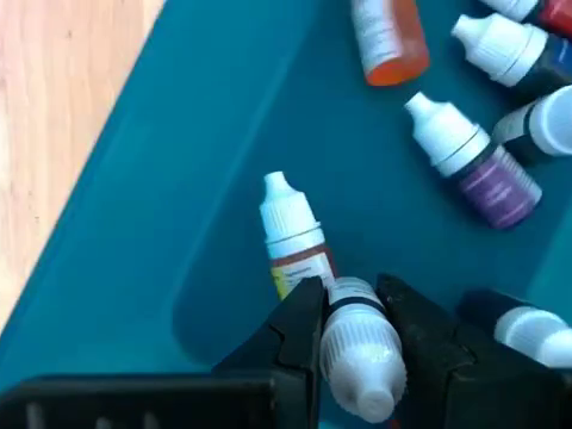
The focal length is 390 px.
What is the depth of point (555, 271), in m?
0.14
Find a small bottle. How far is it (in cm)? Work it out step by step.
Position in the image: (474, 162)
Endpoints: (412, 99), (526, 216)
Size in pixels = √((526 − 412)² + (216 − 99)²) = 163 px
Actual size ≈ 5.4 cm
Distance from the camera = focal length × actual size / size in pixels = 390 × 5.4 / 163 = 12.9 cm
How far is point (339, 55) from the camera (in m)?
0.14
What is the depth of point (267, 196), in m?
0.13
